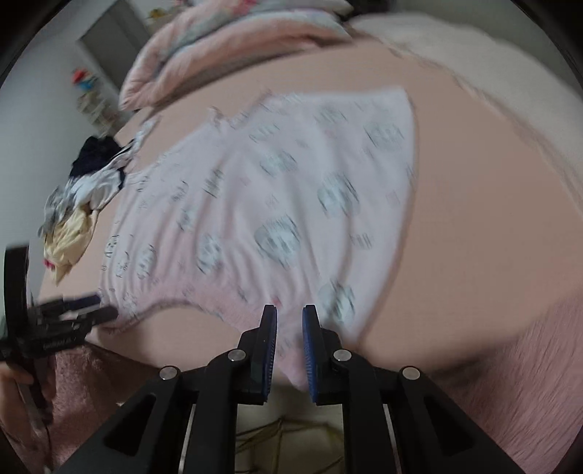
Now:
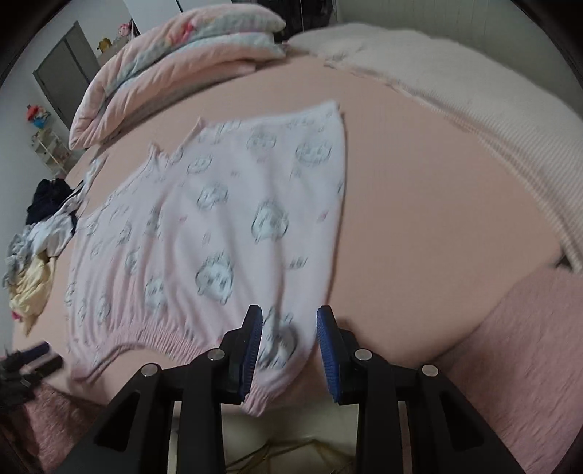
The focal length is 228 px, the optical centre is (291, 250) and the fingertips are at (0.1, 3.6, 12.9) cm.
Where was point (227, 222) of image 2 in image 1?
[292, 189]
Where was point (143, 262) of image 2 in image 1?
[198, 220]
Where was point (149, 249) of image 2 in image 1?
[206, 208]
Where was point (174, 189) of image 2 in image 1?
[236, 152]
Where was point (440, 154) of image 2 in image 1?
[503, 157]
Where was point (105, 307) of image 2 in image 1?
[150, 261]
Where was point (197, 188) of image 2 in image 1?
[261, 154]
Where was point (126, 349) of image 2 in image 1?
[169, 305]
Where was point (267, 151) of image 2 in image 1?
[335, 126]
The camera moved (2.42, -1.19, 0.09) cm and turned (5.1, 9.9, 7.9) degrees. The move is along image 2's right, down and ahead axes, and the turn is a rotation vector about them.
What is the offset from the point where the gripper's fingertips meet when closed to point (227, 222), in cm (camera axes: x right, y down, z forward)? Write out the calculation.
In image 1: (292, 189)
Lens distortion: too large to triangulate
Depth by eye ≈ 22.4 cm
Right of the camera ≈ -6.6 cm
Down from the camera ≈ -2.9 cm
Offset = (right, down, depth) − fingertips = (-6.6, -2.9, 22.4) − (0.1, 3.6, 12.9) = (-6.7, -6.5, 9.5) cm
Is that point where the fingertips would close? no
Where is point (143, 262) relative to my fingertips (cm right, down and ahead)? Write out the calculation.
In image 1: (198, 220)
Lens distortion: too large to triangulate
Depth by eye ≈ 22.5 cm
Right of the camera ≈ -17.3 cm
Down from the camera ≈ 1.3 cm
Offset = (right, down, depth) − fingertips = (-17.3, 1.3, 22.5) − (0.1, 3.6, 12.9) = (-17.4, -2.3, 9.6) cm
Is that point where the fingertips would close? no
